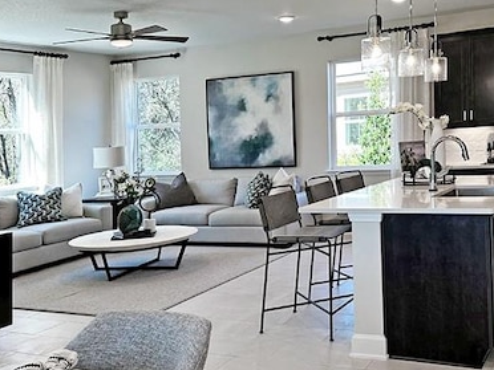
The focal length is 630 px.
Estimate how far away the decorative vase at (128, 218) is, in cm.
618.4
